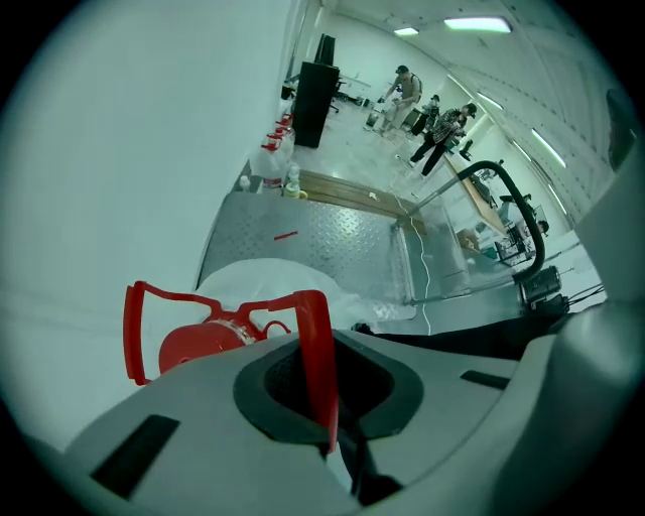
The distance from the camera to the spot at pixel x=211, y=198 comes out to 602 mm.
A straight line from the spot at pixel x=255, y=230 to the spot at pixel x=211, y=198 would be 269 mm long.
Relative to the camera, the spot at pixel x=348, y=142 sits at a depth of 2215 mm.
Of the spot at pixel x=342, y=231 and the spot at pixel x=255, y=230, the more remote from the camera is the spot at pixel x=342, y=231.
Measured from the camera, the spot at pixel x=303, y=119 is 1509 mm away.
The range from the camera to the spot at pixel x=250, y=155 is 934 mm.
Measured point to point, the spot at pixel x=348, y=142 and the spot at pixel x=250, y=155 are 2017 mm apart.
